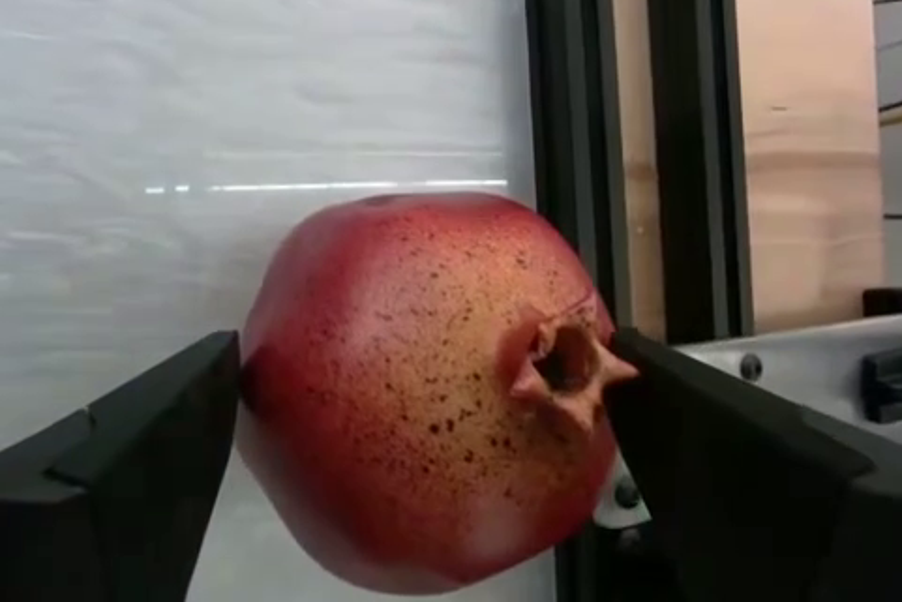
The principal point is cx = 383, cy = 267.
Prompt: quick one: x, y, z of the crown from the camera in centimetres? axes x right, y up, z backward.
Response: [3.0, -1.6, -9.9]

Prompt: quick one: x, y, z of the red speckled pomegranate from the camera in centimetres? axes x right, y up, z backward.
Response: [0.6, -2.0, -9.4]

